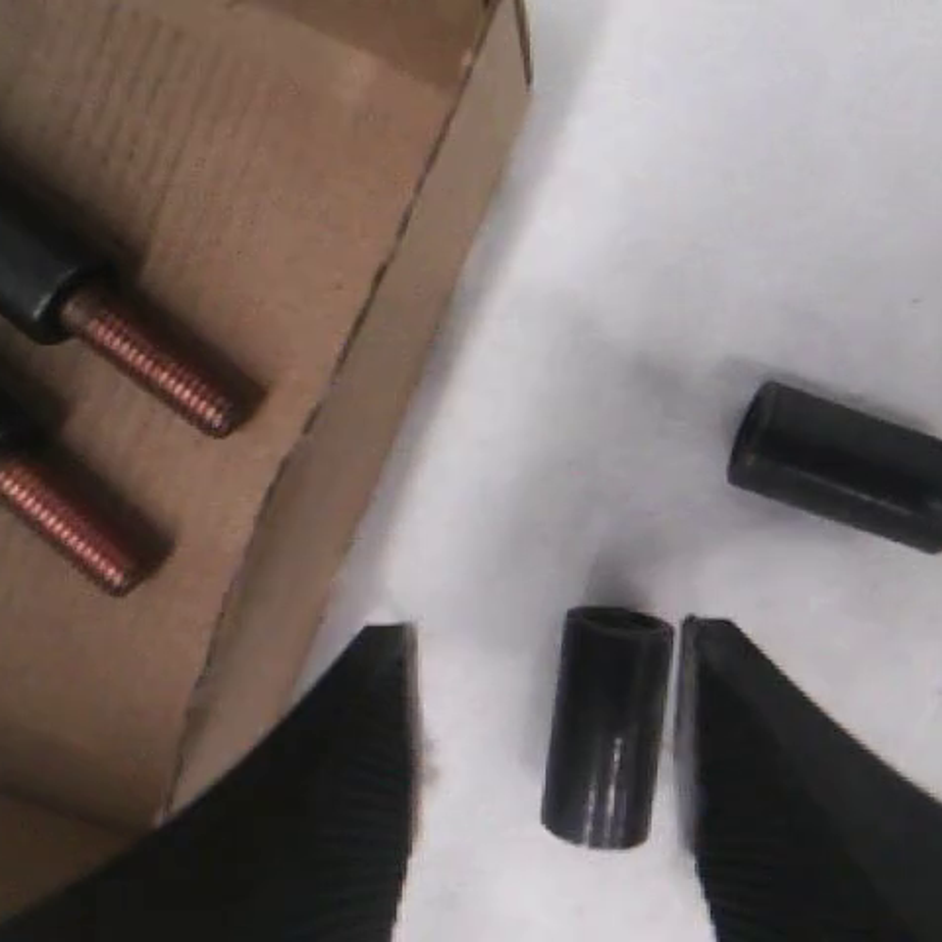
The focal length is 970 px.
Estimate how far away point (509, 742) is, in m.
0.17
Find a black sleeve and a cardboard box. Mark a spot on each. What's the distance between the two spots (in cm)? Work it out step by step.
Black sleeve: pixel (609, 727), depth ≈ 14.9 cm
Cardboard box: pixel (330, 422), depth ≈ 12.3 cm
Offset across the image ≈ 6.0 cm
Depth offset = 14.9 − 12.3 = 2.6 cm
Straight-line distance = √(offset across the image² + depth offset²) = √(6.0² + 2.6²) = 6.5 cm
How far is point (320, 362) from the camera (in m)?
0.16
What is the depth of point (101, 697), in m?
0.17
